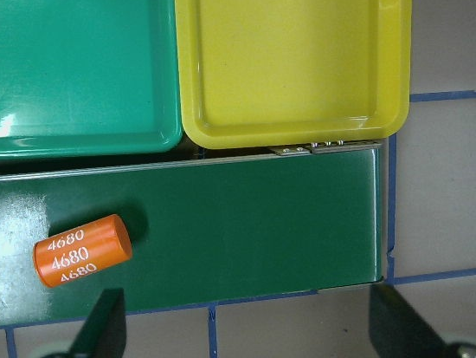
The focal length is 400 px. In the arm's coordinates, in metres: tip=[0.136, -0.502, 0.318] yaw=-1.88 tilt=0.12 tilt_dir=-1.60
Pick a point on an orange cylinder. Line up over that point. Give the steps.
Orange cylinder: pixel (96, 245)
Going straight down, the gripper lands at: (200, 188)
Gap right in the picture: about -0.101 m
Gap up in the picture: about -0.047 m
Picture right, in the arm's axes = (cos(yaw), sin(yaw)) = (cos(-1.88), sin(-1.88)) = (-0.304, -0.953)
Picture up, in the arm's axes = (-sin(yaw), cos(yaw)) = (0.953, -0.304)
Move = gap right * picture right + gap up * picture up = -0.101 * (-0.304, -0.953) + (-0.047) * (0.953, -0.304) = (-0.014, 0.111) m
Target = tip + move = (0.136, -0.502) + (-0.014, 0.111) = (0.122, -0.391) m
Distance to move = sqrt((-0.014)^2 + 0.111^2) = 0.112 m
Lined up before moving (within 0.02 m)? 0.112 >= 0.02, so no
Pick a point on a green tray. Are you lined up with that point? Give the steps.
Green tray: pixel (55, 37)
Going straight down, the gripper lands at: (200, 188)
Gap right in the picture: about -0.149 m
Gap up in the picture: about 0.161 m
Picture right, in the arm's axes = (cos(yaw), sin(yaw)) = (cos(-1.88), sin(-1.88)) = (-0.304, -0.953)
Picture up, in the arm's axes = (-sin(yaw), cos(yaw)) = (0.953, -0.304)
Move = gap right * picture right + gap up * picture up = -0.149 * (-0.304, -0.953) + 0.161 * (0.953, -0.304) = (0.199, 0.093) m
Target = tip + move = (0.136, -0.502) + (0.199, 0.093) = (0.335, -0.409) m
Distance to move = sqrt(0.199^2 + 0.093^2) = 0.220 m
Lined up (within 0.02 m)? 0.220 >= 0.02, so no
